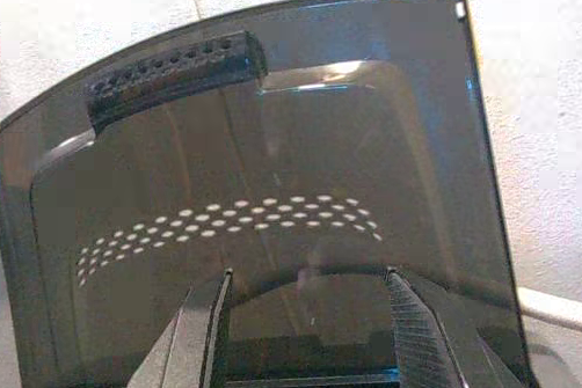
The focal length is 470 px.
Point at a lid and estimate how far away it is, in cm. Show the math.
Position in the image: (296, 145)
Edge pixels: (213, 19), (275, 376)
Size in pixels = sqrt((275 - 213)^2 + (376 - 19)^2) = 362 px
Actual size ≈ 27.9 cm
Depth = focal length * actual size / size in pixels = 470 * 27.9 / 362 = 36.2 cm
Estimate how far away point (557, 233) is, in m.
0.468
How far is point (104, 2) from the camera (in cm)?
56.6
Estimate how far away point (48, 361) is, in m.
0.432
